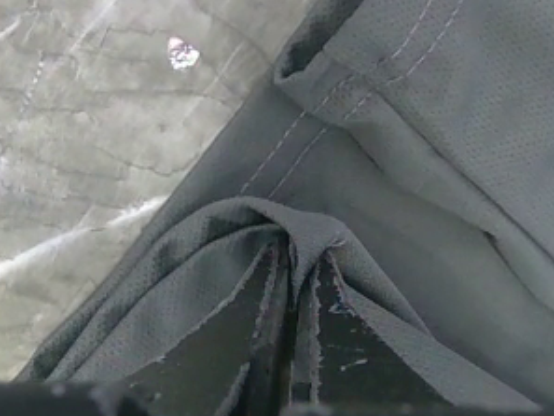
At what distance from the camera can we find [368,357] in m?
0.09

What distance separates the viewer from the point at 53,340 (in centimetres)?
17.8

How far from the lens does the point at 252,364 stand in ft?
0.29

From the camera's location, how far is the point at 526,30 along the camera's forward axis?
15.9 centimetres

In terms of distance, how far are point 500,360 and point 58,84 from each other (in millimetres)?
141

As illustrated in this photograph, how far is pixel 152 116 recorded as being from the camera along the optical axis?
164 mm

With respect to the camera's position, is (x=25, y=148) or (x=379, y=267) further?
(x=379, y=267)

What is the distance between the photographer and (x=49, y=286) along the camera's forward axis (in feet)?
0.57

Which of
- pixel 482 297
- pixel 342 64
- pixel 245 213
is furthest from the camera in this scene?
pixel 482 297

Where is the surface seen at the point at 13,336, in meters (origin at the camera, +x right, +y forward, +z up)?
(-0.061, 0.176, -0.030)

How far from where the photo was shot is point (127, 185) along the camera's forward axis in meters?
0.17

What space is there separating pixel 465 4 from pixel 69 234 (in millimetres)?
102

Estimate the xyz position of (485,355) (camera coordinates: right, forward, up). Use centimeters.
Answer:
(6.0, 20.7, -4.2)

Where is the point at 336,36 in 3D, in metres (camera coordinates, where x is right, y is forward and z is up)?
(0.012, 0.146, 0.035)

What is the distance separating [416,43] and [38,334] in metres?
0.11

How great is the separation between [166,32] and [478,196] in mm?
80

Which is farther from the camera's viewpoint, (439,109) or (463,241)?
(463,241)

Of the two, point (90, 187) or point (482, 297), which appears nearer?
point (90, 187)

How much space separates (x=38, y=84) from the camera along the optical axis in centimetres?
15.7

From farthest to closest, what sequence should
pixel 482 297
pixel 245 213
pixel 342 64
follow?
pixel 482 297, pixel 245 213, pixel 342 64

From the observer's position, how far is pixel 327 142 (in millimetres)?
171

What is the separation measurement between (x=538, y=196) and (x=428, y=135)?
0.03 meters

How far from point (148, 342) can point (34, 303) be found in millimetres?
28
